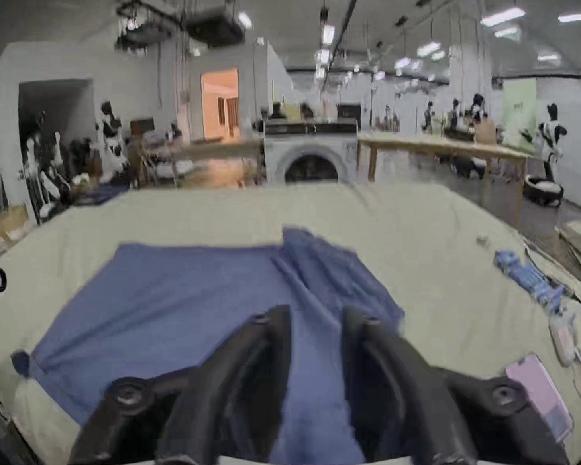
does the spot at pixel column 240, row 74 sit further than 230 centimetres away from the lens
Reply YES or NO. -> YES
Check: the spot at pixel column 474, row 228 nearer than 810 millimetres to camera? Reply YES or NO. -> YES
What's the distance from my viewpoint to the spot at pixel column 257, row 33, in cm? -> Close to 592.3 centimetres.
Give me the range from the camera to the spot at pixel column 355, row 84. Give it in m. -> Roughly 6.425 metres from the viewpoint.
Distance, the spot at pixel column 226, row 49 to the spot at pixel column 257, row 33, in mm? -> Estimated: 2458 millimetres.
